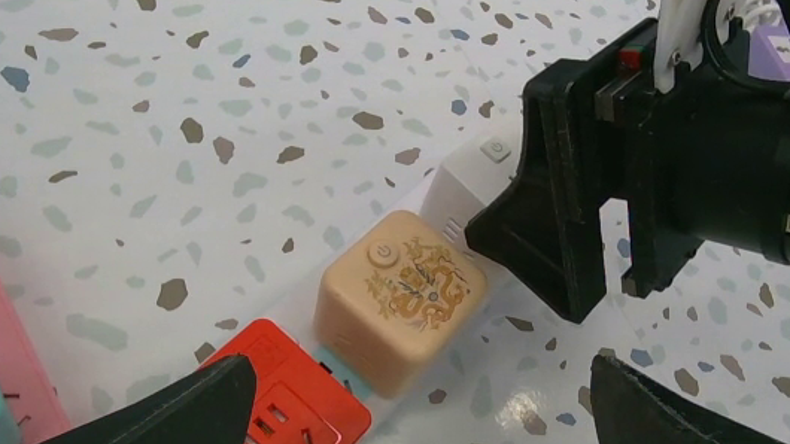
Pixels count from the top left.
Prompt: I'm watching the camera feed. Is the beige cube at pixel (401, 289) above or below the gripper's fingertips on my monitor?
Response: above

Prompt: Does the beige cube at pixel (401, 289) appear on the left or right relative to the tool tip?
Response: left

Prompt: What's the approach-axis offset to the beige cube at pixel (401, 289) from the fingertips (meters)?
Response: about 0.074 m

